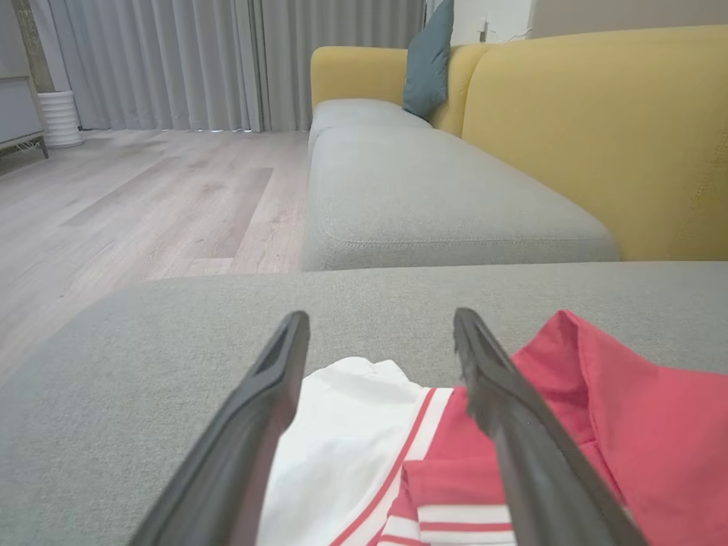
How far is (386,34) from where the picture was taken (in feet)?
10.62

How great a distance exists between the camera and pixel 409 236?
593 millimetres

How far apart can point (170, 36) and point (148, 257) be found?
2.76 meters

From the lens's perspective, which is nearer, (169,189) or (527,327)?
(527,327)

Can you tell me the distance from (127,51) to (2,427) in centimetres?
383.6

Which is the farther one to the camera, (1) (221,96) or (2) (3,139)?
(1) (221,96)

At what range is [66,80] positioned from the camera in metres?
3.08

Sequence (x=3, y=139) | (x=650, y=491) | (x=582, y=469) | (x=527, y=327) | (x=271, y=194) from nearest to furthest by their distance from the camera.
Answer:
(x=582, y=469), (x=650, y=491), (x=527, y=327), (x=271, y=194), (x=3, y=139)

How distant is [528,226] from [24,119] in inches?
113.89

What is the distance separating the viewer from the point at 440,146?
45.07 inches

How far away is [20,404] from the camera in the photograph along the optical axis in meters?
0.26

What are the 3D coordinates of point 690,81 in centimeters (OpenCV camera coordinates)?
(51.3, -30.3, 55.3)

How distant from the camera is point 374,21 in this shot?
3.19 m

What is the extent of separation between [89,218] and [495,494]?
5.968ft

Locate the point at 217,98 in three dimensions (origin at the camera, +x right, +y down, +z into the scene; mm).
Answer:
(-1277, -1518, 3316)

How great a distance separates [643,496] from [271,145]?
3065 millimetres

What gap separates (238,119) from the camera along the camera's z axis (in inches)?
133.84

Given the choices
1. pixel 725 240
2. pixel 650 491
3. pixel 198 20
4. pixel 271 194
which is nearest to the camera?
pixel 650 491

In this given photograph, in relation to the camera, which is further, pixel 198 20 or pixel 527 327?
pixel 198 20

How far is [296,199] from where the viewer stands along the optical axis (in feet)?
5.89

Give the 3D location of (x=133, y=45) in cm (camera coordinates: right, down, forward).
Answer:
(-187.5, -186.1, 308.5)

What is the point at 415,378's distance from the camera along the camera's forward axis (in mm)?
261

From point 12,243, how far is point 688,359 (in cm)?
182.2
